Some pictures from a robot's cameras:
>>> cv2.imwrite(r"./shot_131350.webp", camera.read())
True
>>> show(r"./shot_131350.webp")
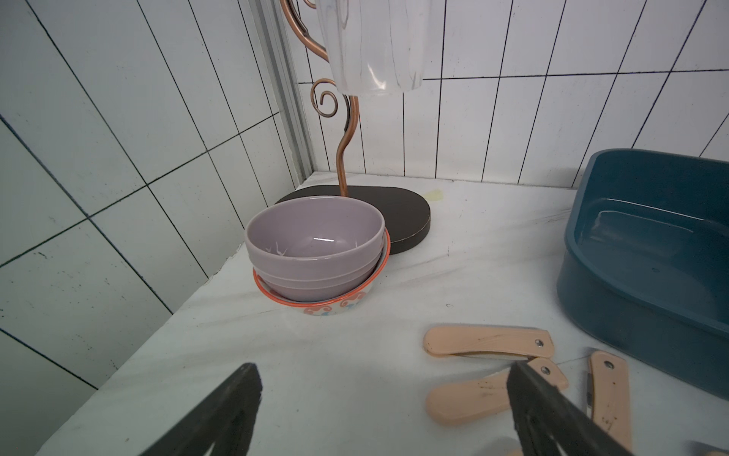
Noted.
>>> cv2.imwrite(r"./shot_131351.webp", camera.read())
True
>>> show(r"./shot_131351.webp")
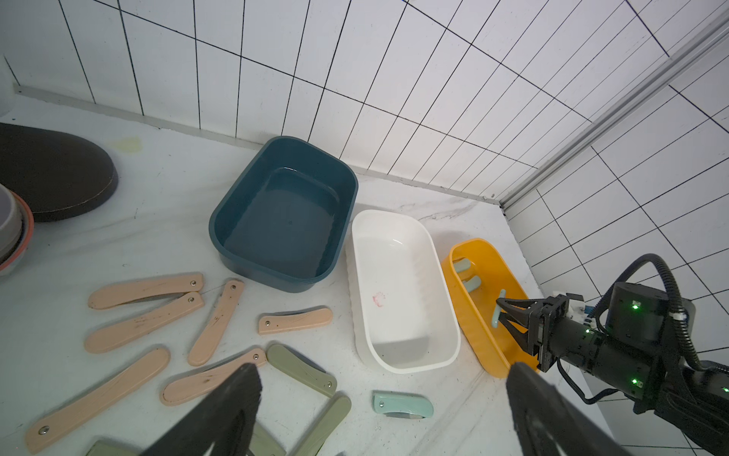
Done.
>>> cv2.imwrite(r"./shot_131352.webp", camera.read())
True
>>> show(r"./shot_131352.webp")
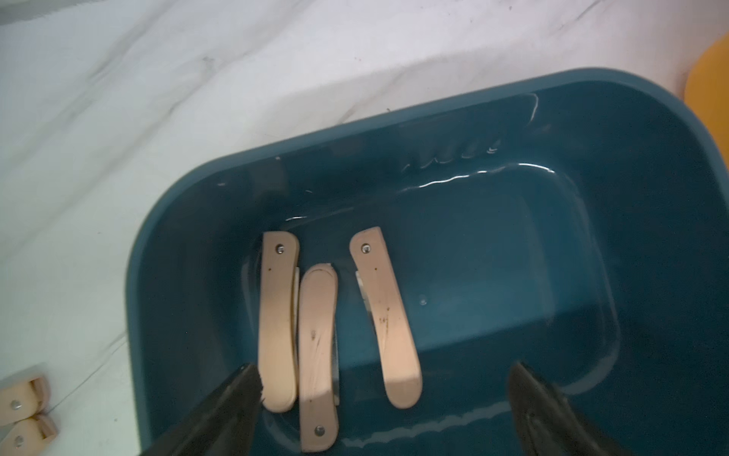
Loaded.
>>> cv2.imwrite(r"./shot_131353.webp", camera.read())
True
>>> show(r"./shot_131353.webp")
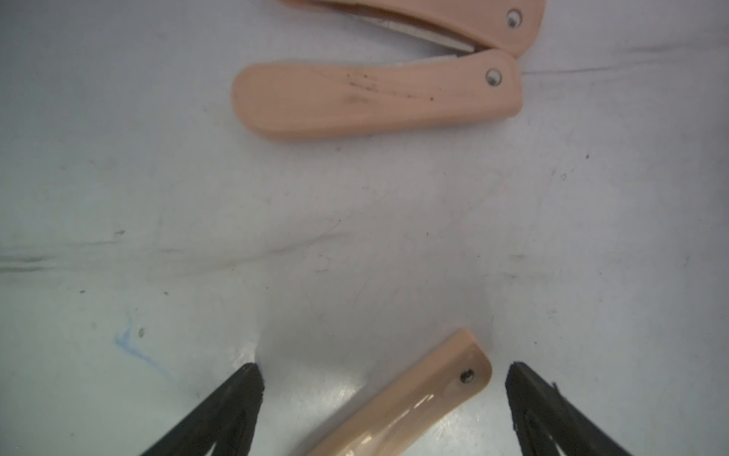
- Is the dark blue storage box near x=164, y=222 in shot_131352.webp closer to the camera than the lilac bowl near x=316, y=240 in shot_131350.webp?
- Yep
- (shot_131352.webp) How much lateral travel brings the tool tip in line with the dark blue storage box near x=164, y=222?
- Left: 0.088 metres
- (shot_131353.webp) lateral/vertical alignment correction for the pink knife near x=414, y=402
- Right: 0.014 metres and down: 0.011 metres
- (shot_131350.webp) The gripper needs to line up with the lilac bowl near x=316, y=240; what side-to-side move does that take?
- Left: 0.060 metres
